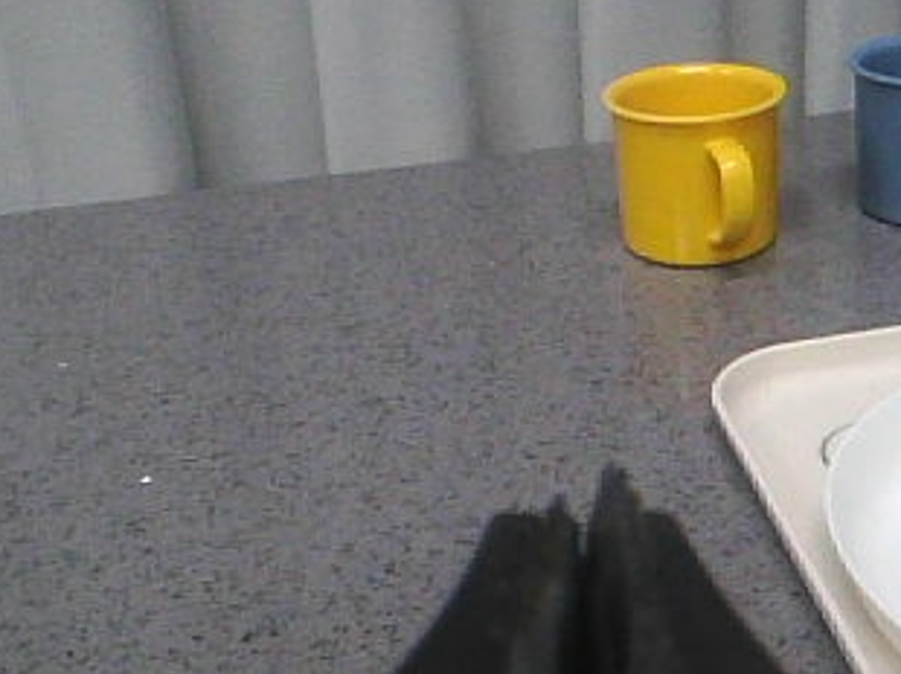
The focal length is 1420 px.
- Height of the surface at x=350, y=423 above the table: 0.0 cm
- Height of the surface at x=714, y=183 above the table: 3.9 cm
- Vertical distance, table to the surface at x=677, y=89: 6.3 cm
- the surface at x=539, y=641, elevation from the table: 18.2 cm
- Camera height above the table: 24.2 cm
